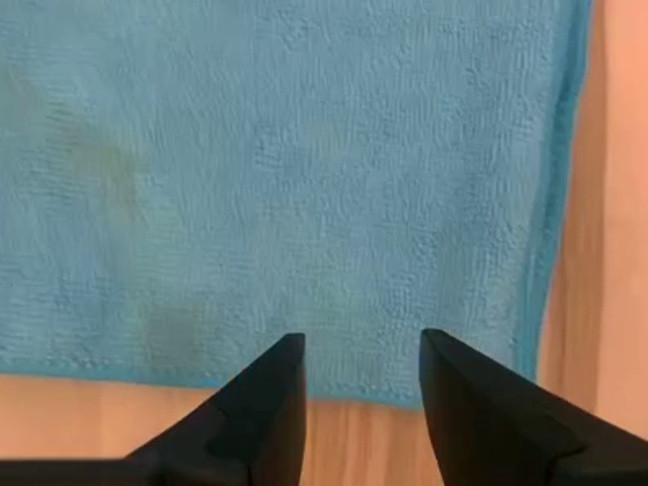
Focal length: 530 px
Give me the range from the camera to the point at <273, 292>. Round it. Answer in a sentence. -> The point at <273, 292> is at a depth of 16 cm.
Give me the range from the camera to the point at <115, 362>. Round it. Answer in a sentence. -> The point at <115, 362> is at a depth of 16 cm.
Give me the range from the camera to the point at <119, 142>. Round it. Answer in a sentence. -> The point at <119, 142> is at a depth of 16 cm.
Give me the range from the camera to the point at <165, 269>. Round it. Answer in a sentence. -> The point at <165, 269> is at a depth of 16 cm.
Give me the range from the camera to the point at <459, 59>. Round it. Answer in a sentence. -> The point at <459, 59> is at a depth of 17 cm.
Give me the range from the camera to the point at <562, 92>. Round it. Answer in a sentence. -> The point at <562, 92> is at a depth of 17 cm.
